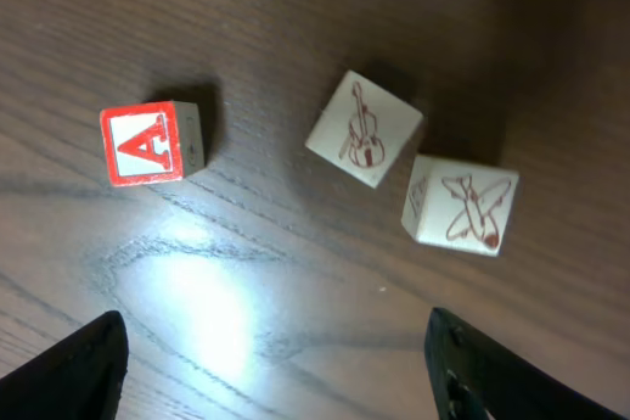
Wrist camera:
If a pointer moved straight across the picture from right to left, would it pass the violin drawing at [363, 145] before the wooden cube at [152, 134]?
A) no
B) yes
B)
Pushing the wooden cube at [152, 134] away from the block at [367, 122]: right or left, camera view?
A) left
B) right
A)
